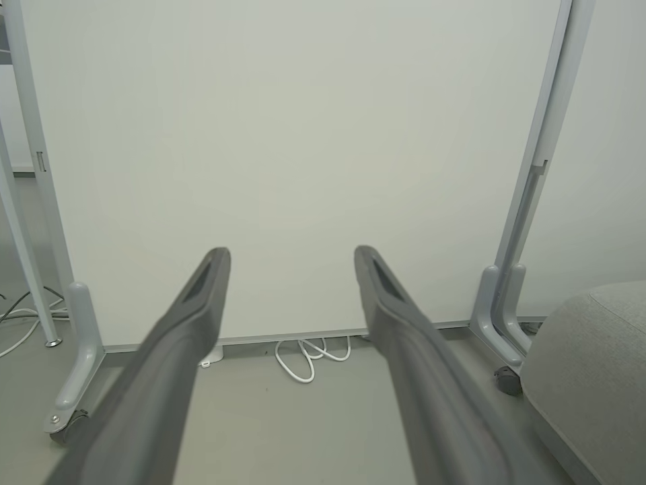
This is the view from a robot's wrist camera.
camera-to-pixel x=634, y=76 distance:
71.4 cm
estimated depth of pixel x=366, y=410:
71.8 cm
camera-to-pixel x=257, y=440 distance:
63.4 cm
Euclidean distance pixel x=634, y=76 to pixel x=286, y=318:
94.6 cm
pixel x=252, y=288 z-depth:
73.7 cm
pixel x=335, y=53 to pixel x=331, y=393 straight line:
70.3 cm
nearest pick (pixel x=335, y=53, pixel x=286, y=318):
pixel x=335, y=53
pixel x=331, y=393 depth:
75.2 cm
